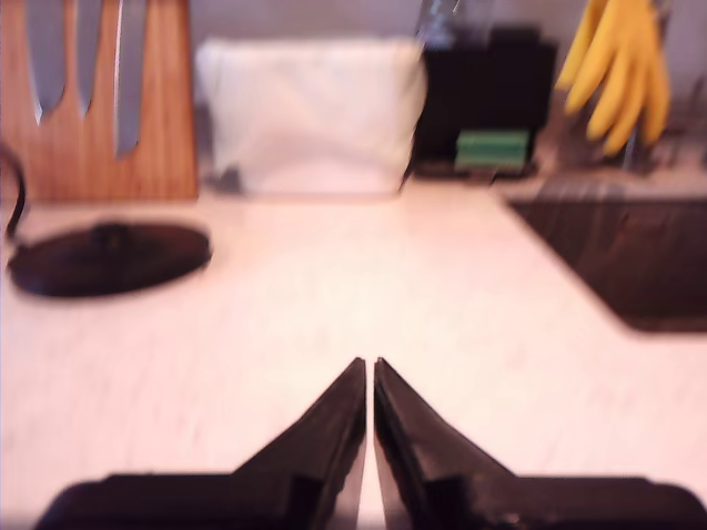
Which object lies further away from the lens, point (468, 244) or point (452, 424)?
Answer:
point (468, 244)
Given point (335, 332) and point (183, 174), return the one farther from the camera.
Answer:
point (183, 174)
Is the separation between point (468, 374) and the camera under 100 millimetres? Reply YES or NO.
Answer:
NO
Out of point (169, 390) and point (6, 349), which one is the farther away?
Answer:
point (6, 349)
